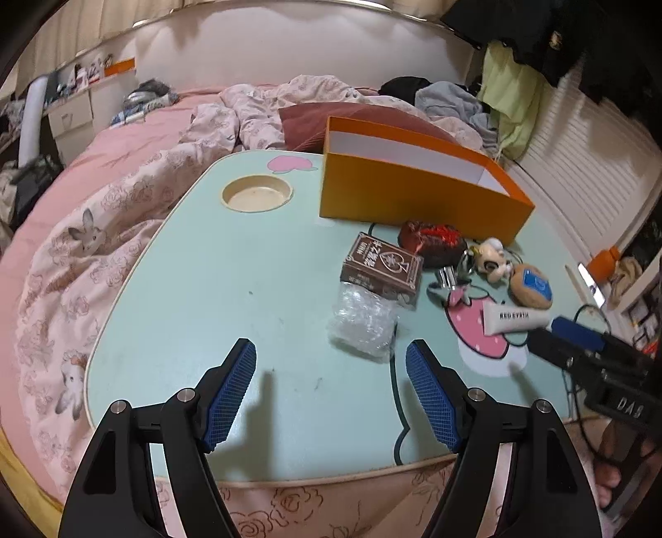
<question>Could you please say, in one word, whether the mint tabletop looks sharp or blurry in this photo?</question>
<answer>Sharp</answer>
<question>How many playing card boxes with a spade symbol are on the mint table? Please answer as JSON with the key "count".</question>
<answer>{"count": 1}</answer>
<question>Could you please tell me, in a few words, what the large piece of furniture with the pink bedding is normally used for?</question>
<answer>Sleeping or resting</answer>
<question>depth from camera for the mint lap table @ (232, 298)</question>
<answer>Approximately 16.7 centimeters.</answer>
